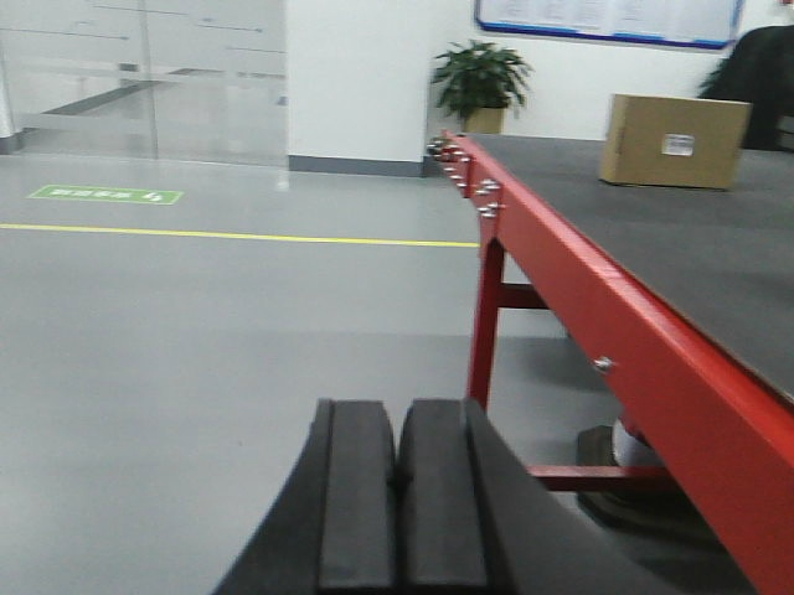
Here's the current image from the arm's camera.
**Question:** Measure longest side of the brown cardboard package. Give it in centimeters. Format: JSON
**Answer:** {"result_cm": 21.5}

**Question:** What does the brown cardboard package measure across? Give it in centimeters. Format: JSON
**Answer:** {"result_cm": 13.4}

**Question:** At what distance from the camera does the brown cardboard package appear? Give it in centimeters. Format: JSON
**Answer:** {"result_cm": 99.5}

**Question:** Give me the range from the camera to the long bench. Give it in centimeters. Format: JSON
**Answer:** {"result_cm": 71.2}

